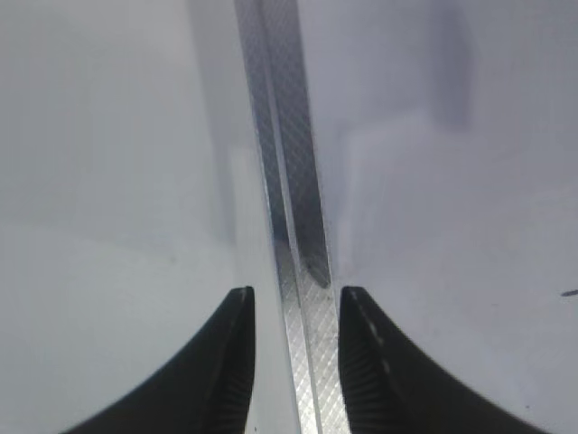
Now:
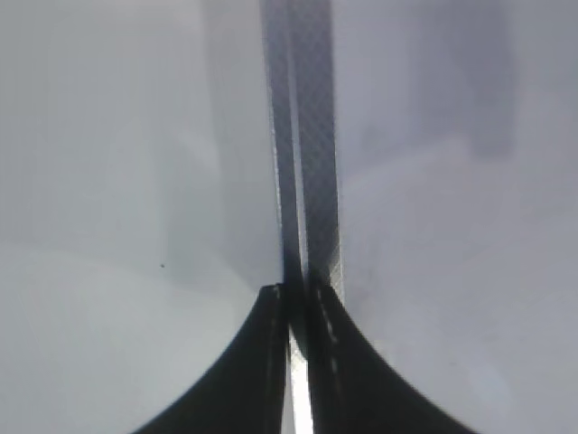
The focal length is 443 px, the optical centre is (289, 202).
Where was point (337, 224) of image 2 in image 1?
[320, 211]
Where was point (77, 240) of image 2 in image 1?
[102, 236]
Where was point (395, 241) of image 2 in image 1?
[371, 224]
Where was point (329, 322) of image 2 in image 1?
on the gripper
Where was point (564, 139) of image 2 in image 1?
[510, 126]
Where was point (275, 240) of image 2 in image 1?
[269, 229]
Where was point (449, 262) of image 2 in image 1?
[420, 239]
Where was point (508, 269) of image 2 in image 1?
[473, 243]
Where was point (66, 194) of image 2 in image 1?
[92, 198]
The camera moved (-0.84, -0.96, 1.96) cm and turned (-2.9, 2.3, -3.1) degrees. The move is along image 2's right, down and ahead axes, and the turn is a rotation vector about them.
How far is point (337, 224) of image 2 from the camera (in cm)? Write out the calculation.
In image 1: (320, 211)
Lens distortion: small
Without the rotation = (320, 211) rotated by (2.9, -2.3, 3.1) degrees = (302, 190)
Parallax in x = 302 - 337 = -35 px
Pixels from centre = 302 - 289 = 13 px
Depth = (focal length * move right - pixels from centre * move ahead) / parallax = (443 * (-0.84) - 13 * 1.96) / (-35) = (-372.12 - 25.48) / (-35) = -397.6 / (-35) = 11.4 cm
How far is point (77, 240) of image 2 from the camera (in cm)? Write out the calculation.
In image 1: (102, 236)
Lens distortion: small
Without the rotation = (102, 236) rotated by (2.9, -2.3, 3.1) degrees = (80, 203)
Parallax in y = 203 - 240 = -37 px
Pixels from centre = 203 - 202 = 1 px
Depth = (focal length * move down - pixels from centre * move ahead) / parallax = (443 * (-0.96) - 1 * 1.96) / (-37) = (-425.28 - 1.96) / (-37) = -427.24 / (-37) = 11.5 cm
